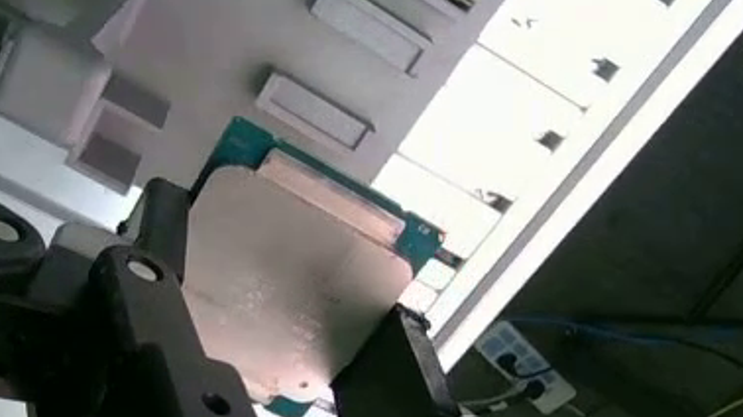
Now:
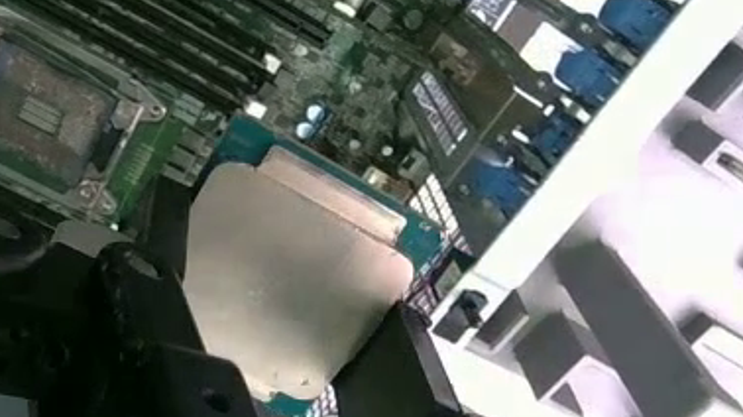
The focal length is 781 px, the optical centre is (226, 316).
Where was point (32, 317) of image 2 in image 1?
on the gripper
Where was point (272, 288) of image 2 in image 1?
moved
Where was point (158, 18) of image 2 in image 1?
out of view
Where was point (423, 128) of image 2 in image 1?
out of view
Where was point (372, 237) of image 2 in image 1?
moved
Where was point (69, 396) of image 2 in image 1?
on the gripper
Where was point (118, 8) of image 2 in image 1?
out of view
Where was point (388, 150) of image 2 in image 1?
out of view
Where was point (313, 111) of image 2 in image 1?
out of view
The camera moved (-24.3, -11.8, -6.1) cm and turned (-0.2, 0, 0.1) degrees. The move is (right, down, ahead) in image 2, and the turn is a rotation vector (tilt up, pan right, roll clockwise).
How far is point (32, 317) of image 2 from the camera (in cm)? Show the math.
In image 1: it moves with the camera, so can't triangulate
Depth by eye ≈ 10.2 cm
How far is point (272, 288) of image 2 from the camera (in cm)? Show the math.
In image 1: it moved, so can't triangulate
Depth by eye ≈ 14.4 cm
